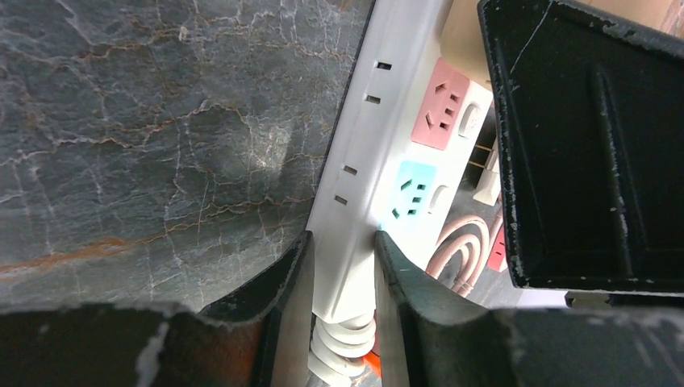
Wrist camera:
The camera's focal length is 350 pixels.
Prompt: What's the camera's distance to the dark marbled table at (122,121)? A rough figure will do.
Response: 91 millimetres

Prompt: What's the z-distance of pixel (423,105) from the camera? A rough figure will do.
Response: 135 millimetres

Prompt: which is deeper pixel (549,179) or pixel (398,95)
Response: Pixel (398,95)

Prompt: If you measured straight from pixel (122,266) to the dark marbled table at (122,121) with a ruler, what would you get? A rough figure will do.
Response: 45 millimetres

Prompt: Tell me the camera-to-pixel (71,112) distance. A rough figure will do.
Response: 82 millimetres

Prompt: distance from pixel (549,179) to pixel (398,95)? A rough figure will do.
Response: 61 millimetres

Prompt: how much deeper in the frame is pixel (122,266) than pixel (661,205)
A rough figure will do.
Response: 30 millimetres

